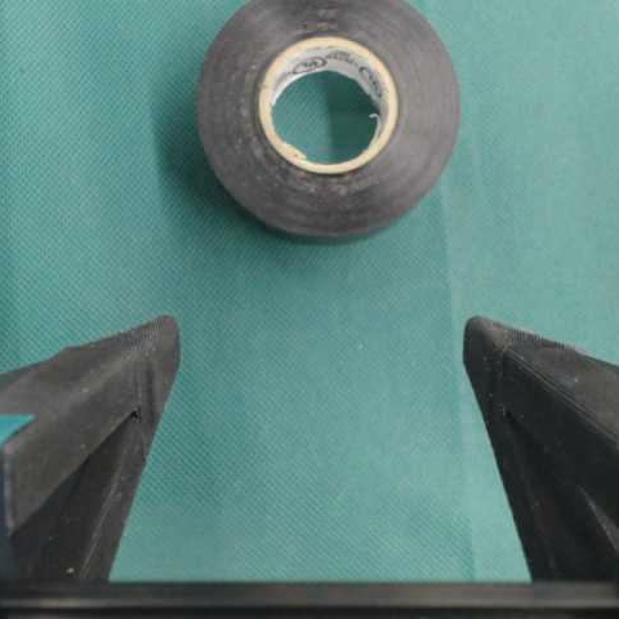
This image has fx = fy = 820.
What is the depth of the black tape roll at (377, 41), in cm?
21.5
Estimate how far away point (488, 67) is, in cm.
23.8
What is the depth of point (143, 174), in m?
0.231
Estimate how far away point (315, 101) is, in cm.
23.5
